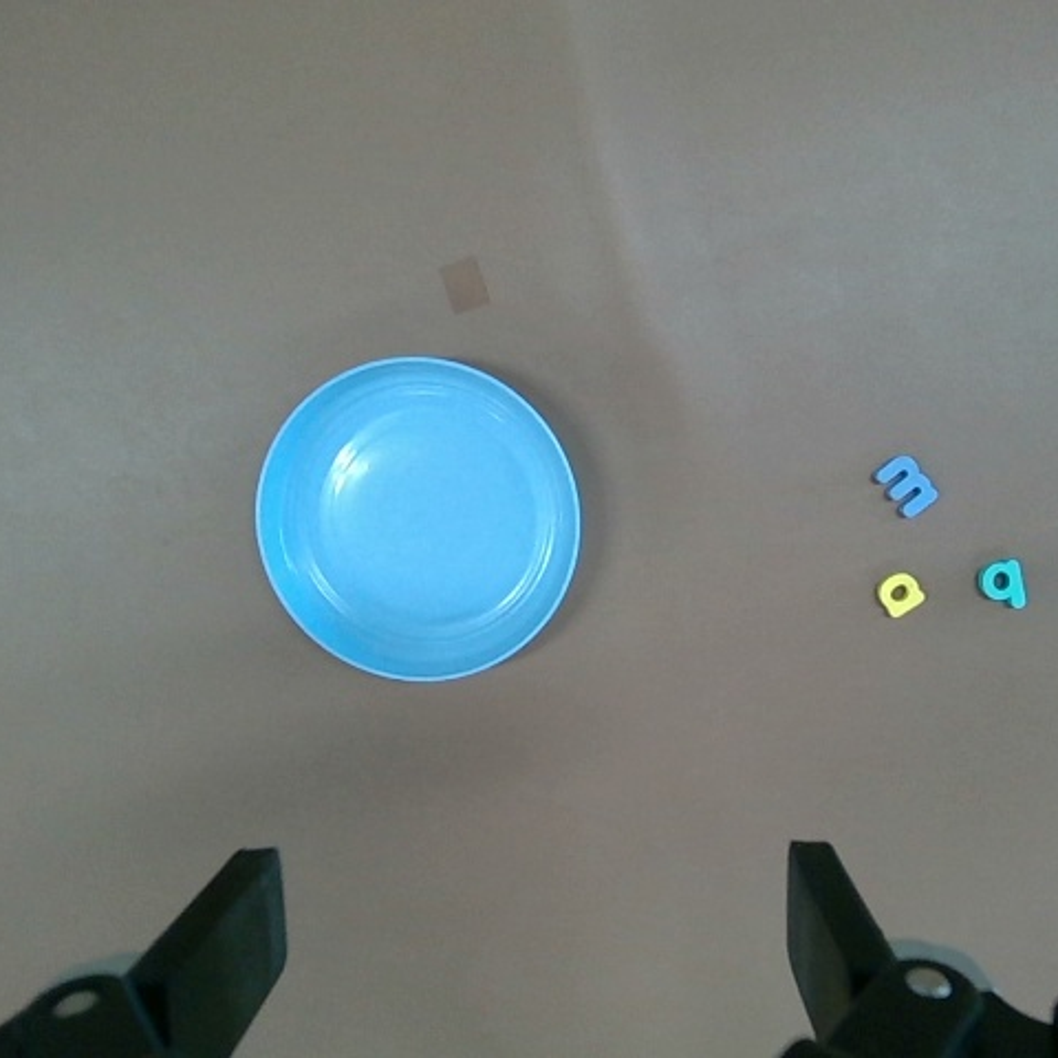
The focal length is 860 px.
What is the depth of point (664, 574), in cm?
54.3
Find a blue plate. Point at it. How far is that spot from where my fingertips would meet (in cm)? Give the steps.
Where the fingertips would meet: pixel (539, 861), depth ~ 16.4 cm
Blue plate: pixel (417, 516), depth ~ 53.6 cm
Forward = object depth - fingertip depth = 53.6 - 16.4 = 37.2 cm
Right of the fingertips ~ -10.0 cm
Down from the fingertips ~ -7.6 cm
Straight-line distance = sqrt(forward**2 + right**2 + down**2) = sqrt(37.2**2 + (-10.0)**2 + (-7.6)**2) = 39.3 cm
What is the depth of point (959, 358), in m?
0.520
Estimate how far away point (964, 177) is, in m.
0.504
